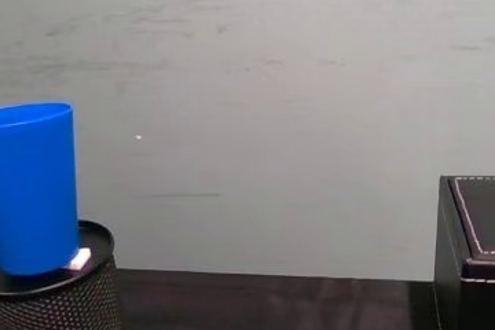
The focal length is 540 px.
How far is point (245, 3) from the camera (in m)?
0.669
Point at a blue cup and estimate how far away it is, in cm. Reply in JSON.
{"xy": [14, 150], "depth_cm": 24.9}
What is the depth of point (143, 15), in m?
0.705
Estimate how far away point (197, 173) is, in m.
0.769
